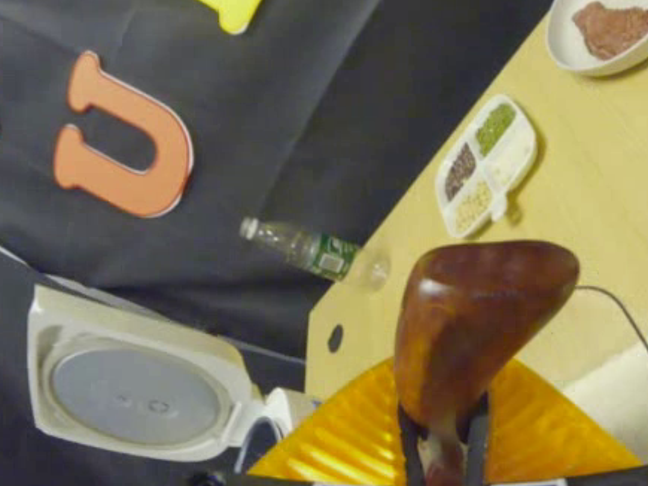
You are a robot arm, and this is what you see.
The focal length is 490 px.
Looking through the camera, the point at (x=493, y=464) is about 9 cm away.
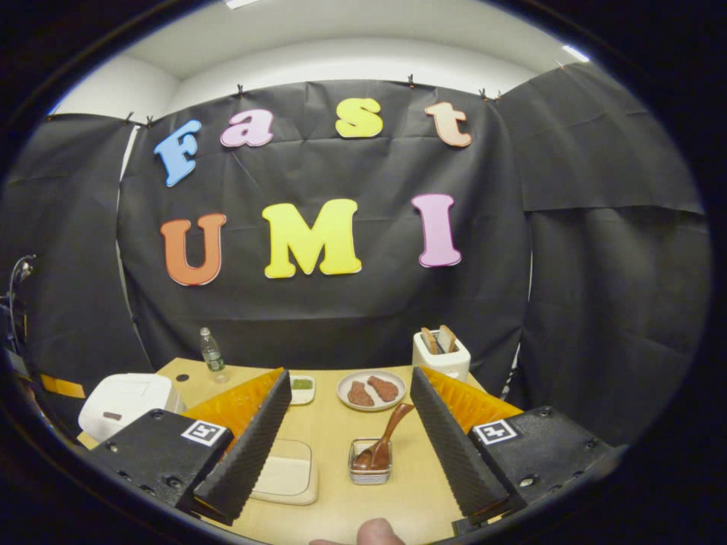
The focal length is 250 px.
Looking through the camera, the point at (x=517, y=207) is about 93 cm away.
